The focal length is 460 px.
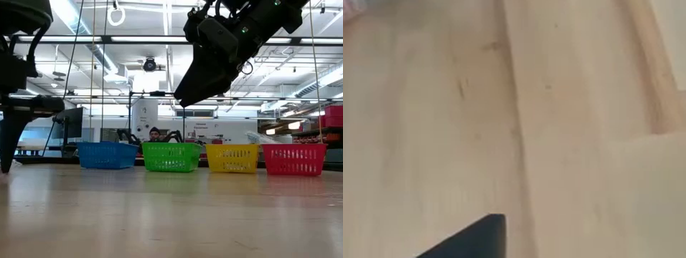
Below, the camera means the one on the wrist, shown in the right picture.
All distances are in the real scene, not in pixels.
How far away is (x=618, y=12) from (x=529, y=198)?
0.136 metres

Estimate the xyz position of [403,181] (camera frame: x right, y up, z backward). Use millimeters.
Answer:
(-57, -28, -249)

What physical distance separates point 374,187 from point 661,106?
161mm

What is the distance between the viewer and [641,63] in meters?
0.271

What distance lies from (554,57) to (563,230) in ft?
0.348

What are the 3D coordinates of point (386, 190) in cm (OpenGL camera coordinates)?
(-6.5, -3.2, -24.8)

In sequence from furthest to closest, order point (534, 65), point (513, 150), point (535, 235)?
point (534, 65) > point (513, 150) > point (535, 235)

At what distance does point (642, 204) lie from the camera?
229mm

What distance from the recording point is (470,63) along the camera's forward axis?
0.927 feet

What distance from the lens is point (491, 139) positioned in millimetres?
256

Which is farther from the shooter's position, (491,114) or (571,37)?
(571,37)

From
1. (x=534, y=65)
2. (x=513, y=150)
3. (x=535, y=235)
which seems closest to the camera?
(x=535, y=235)

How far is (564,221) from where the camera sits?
0.751 ft

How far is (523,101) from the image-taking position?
0.266 meters

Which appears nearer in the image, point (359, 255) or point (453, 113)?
point (359, 255)

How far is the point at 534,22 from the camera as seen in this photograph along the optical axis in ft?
0.964

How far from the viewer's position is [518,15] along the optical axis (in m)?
0.298

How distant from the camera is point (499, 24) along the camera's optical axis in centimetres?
29.5

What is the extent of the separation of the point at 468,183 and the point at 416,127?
46 millimetres

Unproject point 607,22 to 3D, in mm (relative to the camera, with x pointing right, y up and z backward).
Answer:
(59, 67, -289)

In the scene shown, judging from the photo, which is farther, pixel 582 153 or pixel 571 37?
pixel 571 37

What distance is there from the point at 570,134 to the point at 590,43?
64 millimetres

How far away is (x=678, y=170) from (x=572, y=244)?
6.9 cm
